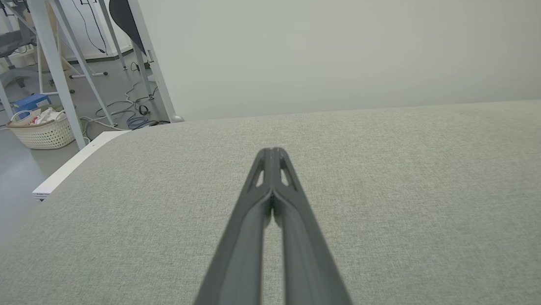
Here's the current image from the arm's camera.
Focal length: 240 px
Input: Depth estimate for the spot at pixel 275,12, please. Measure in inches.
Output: 22.1 in
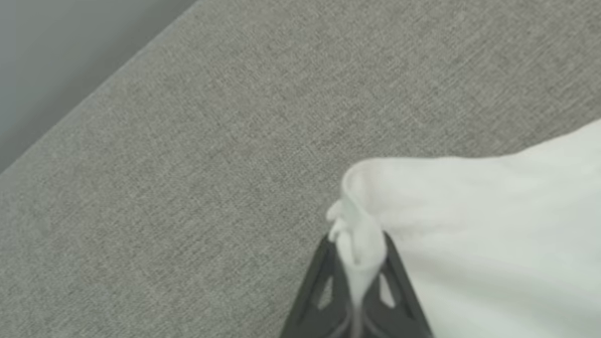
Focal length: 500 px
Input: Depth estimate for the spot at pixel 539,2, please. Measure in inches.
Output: 6.9 in
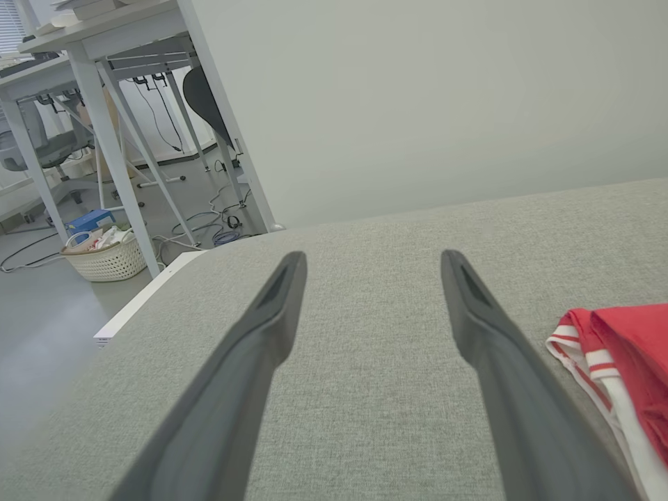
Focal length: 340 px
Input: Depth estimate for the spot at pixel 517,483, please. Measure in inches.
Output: 2.2 in
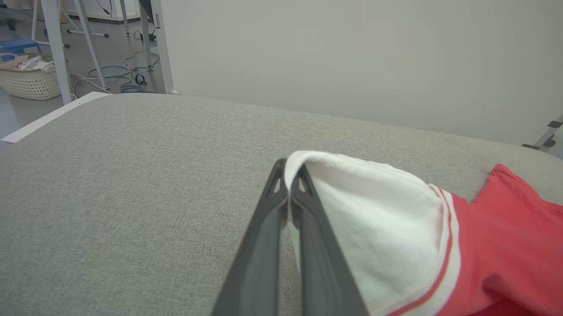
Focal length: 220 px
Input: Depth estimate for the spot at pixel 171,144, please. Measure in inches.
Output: 11.2 in
